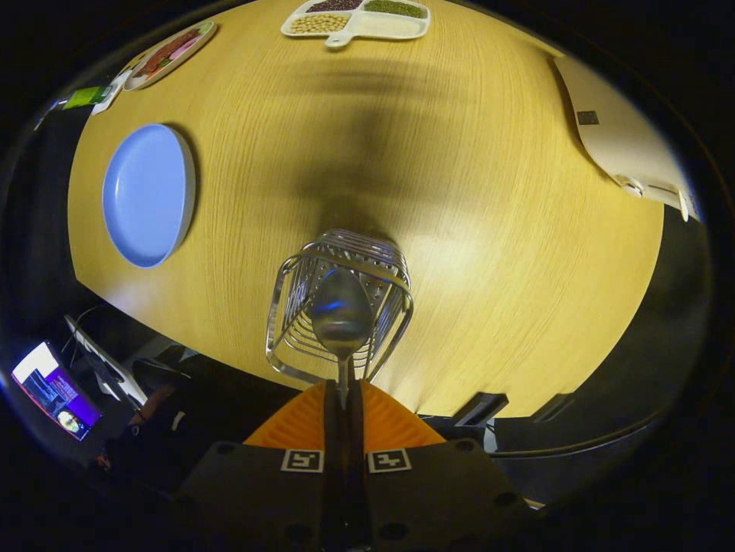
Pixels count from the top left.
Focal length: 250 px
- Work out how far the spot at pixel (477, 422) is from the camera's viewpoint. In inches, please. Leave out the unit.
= 10.7
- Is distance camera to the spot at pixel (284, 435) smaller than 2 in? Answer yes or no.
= no
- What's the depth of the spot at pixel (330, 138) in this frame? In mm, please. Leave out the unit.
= 182
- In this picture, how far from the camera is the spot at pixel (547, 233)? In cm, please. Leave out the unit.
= 18.5
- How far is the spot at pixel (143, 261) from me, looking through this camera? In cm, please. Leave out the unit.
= 23.9
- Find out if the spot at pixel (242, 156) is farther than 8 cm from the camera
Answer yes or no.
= yes
